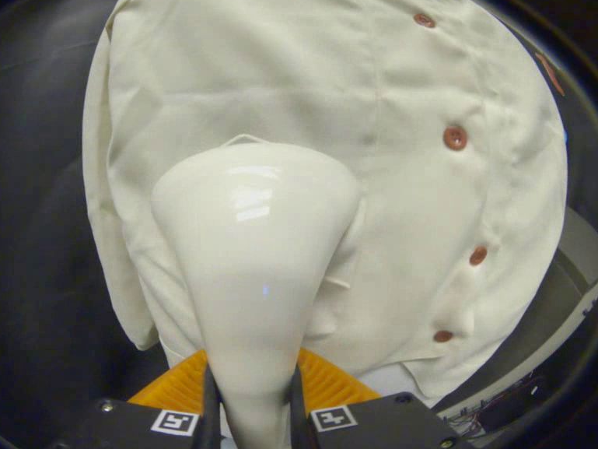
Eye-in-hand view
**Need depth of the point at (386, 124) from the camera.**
From the viewpoint of this photo, the point at (386, 124) is 0.129 metres away.

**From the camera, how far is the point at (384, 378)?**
Relative to the camera, the point at (384, 378) sits at a depth of 0.163 metres.

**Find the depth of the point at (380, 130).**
From where the picture was taken, the point at (380, 130) is about 0.131 metres away.

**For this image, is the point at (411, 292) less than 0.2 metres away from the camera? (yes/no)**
Yes

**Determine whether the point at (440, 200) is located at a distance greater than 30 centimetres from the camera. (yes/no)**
No

